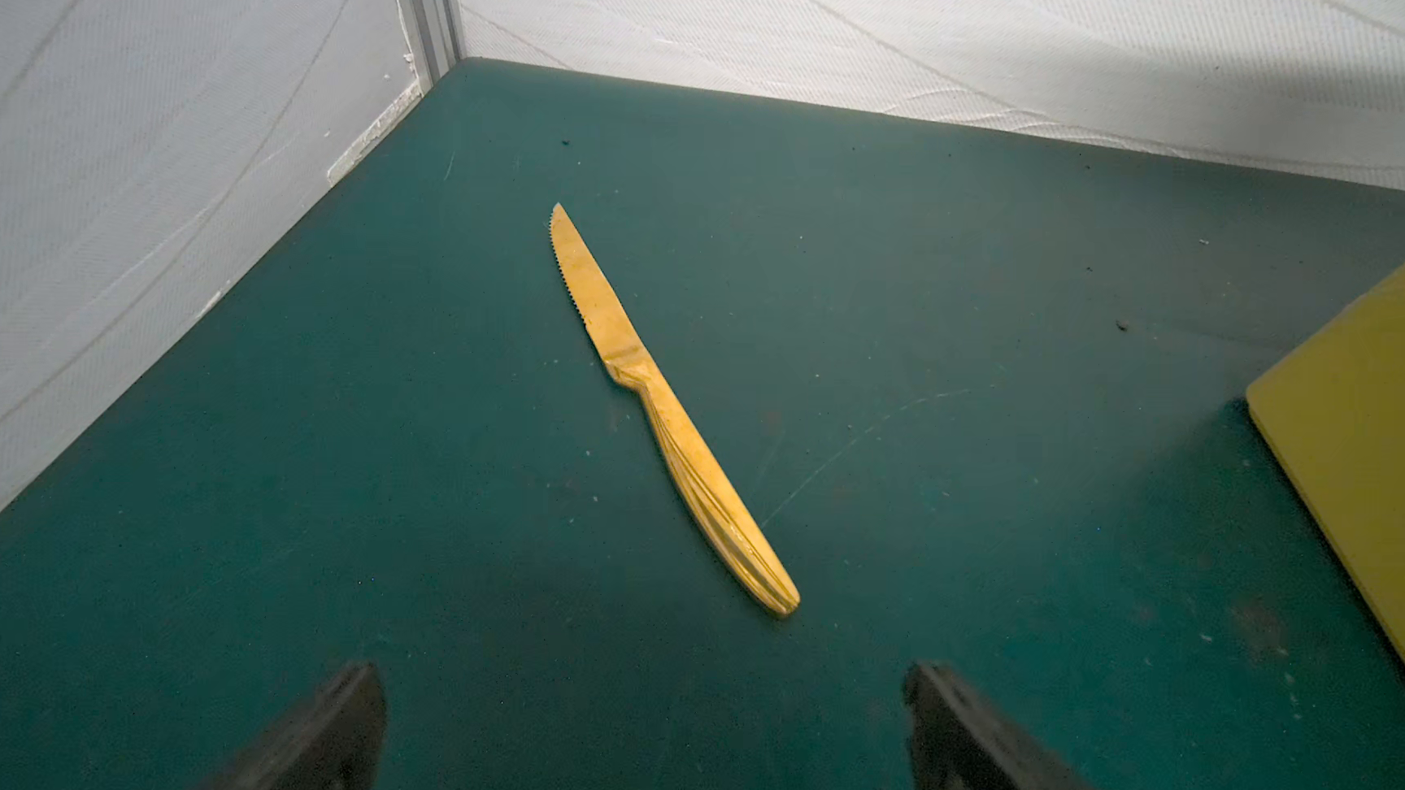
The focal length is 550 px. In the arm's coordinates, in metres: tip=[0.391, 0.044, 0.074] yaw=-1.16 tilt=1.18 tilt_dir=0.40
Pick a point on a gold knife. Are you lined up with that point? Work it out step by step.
Gold knife: pixel (665, 416)
Spot straight below the gripper: (642, 764)
Offset right in the image ≈ 0.008 m
Offset up in the image ≈ 0.103 m
Image right, in the arm's axes = (cos(yaw), sin(yaw)) = (cos(-1.16), sin(-1.16)) = (0.399, -0.917)
Image up, in the arm's axes = (-sin(yaw), cos(yaw)) = (0.917, 0.399)
Move = offset right × image right + offset up × image up = 0.008 × (0.399, -0.917) + 0.103 × (0.917, 0.399) = (0.098, 0.034) m
New position = tip + move = (0.391, 0.044) + (0.098, 0.034) = (0.489, 0.078) m
Distance to move = √(0.098² + 0.034²) = 0.104 m
Lined up (within 0.02 m)? 0.104 ≥ 0.02, so no
